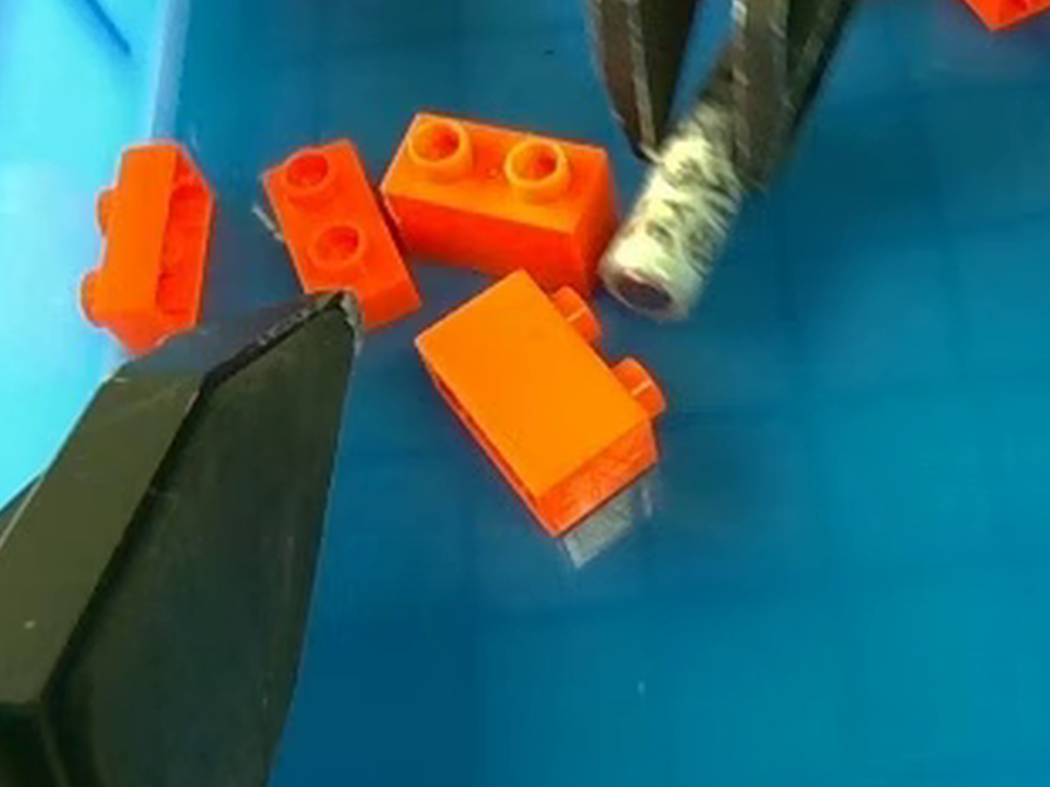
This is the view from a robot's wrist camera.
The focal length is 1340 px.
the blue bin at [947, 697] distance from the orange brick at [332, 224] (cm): 11
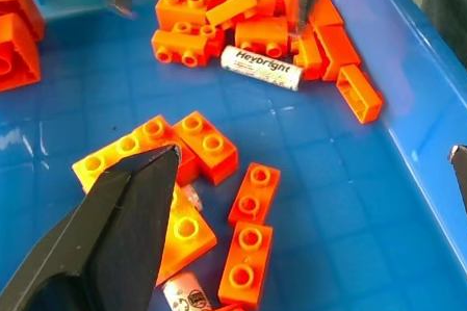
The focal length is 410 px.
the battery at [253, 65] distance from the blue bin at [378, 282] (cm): 13
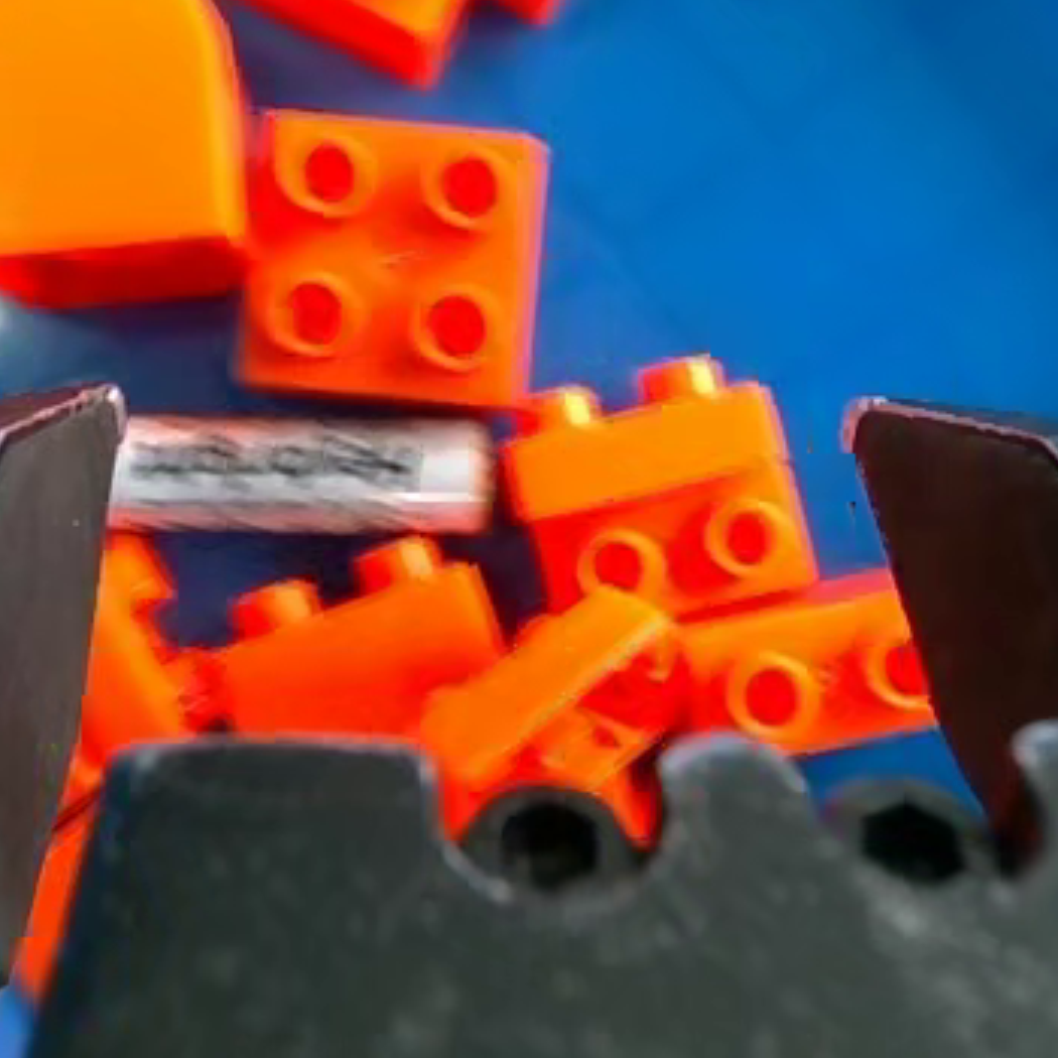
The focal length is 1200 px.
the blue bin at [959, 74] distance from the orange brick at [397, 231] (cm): 8
